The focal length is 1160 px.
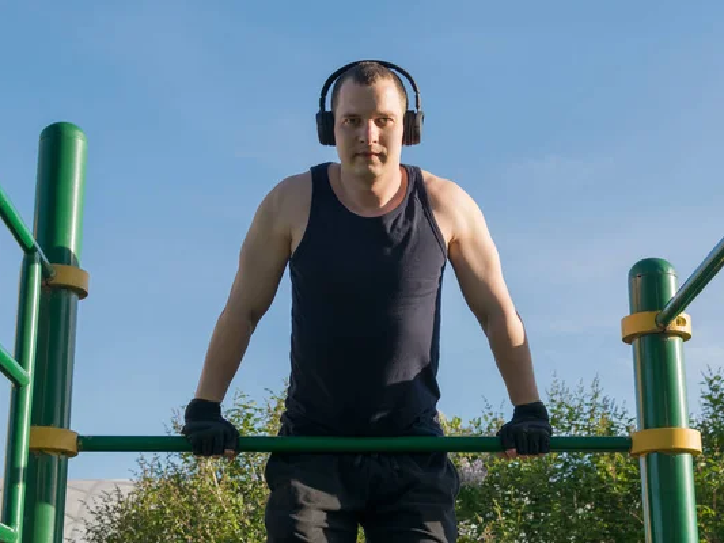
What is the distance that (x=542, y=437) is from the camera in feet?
8.84

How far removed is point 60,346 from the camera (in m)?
2.84

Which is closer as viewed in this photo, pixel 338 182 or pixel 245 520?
pixel 338 182

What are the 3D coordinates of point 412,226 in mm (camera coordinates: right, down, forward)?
(118, -107, 2720)

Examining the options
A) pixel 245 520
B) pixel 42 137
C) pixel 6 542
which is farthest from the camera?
pixel 245 520

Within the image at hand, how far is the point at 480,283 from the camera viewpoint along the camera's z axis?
283 centimetres

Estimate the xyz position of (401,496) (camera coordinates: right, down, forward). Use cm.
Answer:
(9, 51, 262)

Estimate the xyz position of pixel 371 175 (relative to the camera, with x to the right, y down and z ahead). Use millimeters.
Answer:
(22, -223, 2693)

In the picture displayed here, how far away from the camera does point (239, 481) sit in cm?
1108

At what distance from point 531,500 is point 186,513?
3504 mm

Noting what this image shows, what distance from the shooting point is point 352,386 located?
2.65 m

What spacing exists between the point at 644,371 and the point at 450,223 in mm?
633

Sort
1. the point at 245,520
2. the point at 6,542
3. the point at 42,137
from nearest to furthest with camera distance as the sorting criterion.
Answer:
the point at 6,542, the point at 42,137, the point at 245,520

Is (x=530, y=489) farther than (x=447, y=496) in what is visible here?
Yes

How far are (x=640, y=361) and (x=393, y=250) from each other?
737 mm

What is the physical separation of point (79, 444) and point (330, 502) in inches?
25.8

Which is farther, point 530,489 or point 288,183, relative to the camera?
point 530,489

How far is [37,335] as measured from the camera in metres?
2.84

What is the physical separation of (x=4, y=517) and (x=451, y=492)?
1001 millimetres

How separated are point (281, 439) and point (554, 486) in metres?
9.42

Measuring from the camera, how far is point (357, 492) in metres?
2.62

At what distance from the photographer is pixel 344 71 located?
2.81 meters

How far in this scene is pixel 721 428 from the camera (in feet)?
39.8
